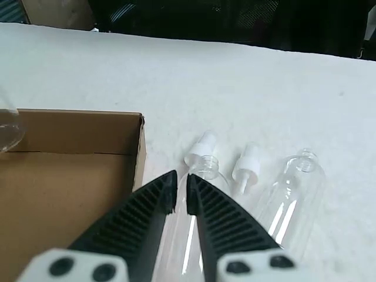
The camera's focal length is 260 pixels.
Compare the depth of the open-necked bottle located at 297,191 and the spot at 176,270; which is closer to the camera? the spot at 176,270
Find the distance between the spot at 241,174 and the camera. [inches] about 10.6 in
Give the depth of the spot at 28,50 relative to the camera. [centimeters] about 44.2 cm
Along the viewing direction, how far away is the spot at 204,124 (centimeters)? about 33.2 cm
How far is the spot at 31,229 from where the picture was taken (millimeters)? about 227 mm
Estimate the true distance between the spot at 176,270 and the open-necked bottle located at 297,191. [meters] about 0.142 m
